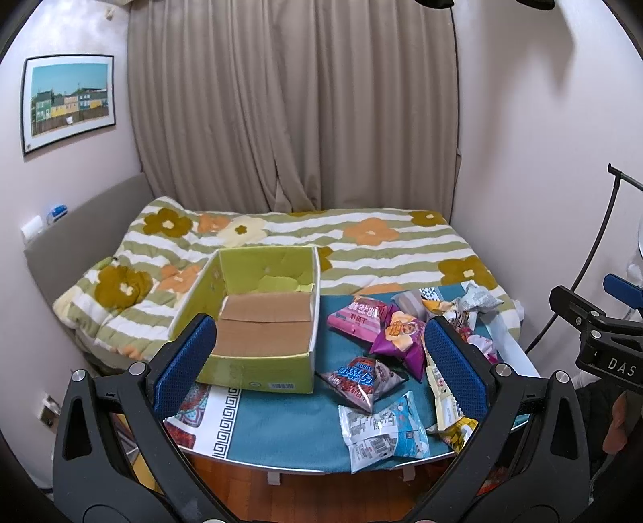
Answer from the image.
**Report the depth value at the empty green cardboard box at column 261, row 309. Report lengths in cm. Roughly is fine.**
about 59 centimetres

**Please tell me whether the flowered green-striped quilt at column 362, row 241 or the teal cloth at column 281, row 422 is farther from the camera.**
the flowered green-striped quilt

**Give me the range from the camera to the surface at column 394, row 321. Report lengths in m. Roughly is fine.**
about 0.47 metres

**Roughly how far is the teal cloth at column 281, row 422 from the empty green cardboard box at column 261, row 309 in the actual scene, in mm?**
about 294 millimetres

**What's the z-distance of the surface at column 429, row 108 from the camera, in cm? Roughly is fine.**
about 125 centimetres

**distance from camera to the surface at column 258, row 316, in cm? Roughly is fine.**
about 57 centimetres

